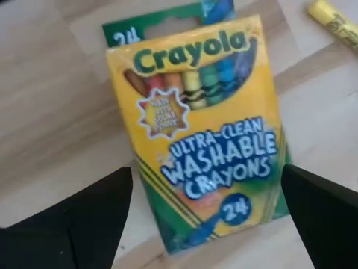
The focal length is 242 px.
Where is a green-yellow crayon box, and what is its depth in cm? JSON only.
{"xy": [195, 128], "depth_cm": 10.1}
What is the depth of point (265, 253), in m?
0.165
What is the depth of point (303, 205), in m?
0.088
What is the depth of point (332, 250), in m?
0.075
